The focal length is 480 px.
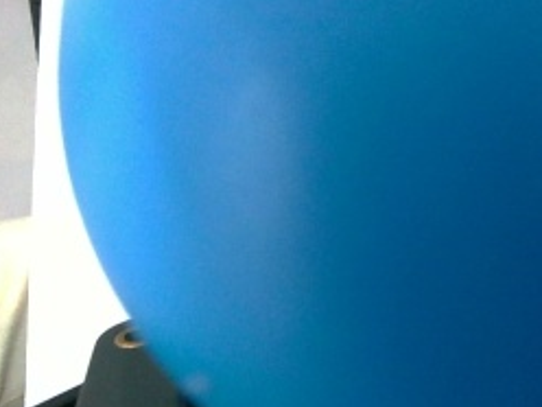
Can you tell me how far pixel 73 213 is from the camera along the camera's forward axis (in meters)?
0.250

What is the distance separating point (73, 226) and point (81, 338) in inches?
2.45

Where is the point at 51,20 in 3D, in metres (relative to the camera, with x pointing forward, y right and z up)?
(0.386, -0.160, 0.135)

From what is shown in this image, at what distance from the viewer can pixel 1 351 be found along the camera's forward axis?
1.238 ft

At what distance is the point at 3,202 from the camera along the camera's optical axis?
1242 mm

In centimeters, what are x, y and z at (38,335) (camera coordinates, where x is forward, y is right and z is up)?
(20.8, -9.3, -5.4)

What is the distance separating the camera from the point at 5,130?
1427mm

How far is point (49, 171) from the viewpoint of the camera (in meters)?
0.274

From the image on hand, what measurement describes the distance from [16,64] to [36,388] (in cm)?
168.0

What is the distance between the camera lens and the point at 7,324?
1.252 feet

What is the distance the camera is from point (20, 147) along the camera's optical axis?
136.7 cm

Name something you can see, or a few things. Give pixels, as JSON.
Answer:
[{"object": "blue bottle wall", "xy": [451, 213]}]

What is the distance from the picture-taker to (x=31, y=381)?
194mm
